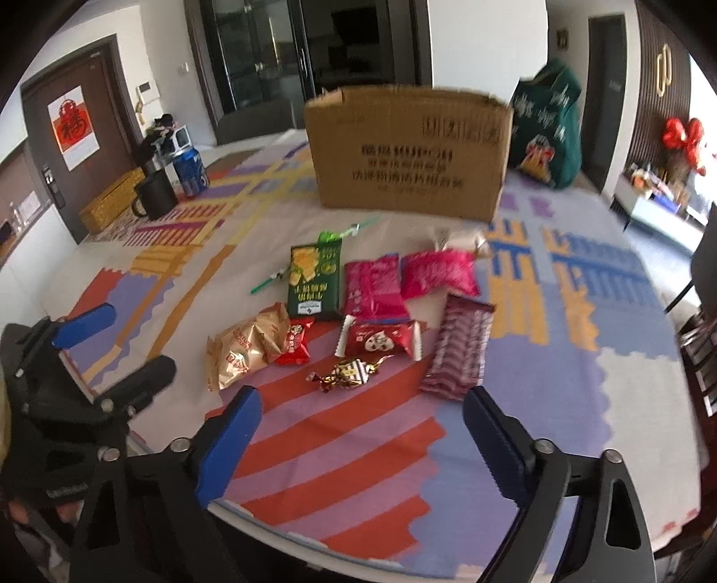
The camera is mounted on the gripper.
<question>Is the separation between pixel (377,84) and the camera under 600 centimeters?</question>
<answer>Yes</answer>
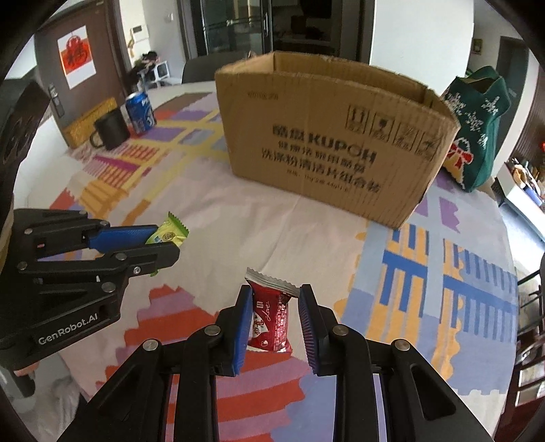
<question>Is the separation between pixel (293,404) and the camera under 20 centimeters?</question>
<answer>Yes</answer>
